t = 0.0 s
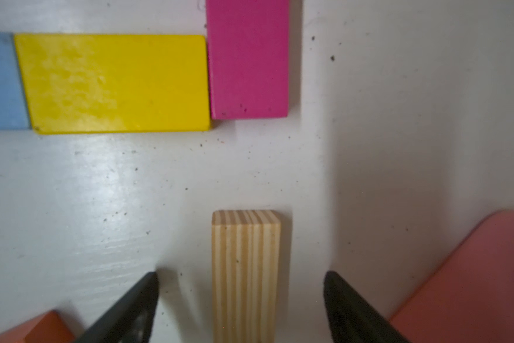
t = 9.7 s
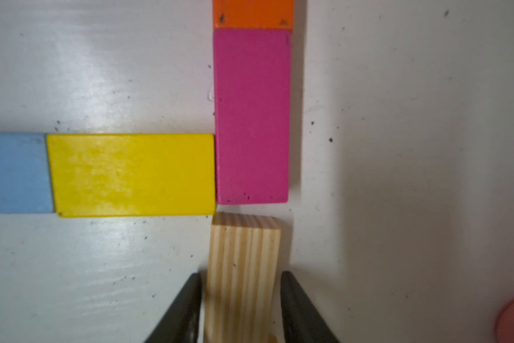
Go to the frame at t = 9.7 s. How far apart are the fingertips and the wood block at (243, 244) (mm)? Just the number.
24
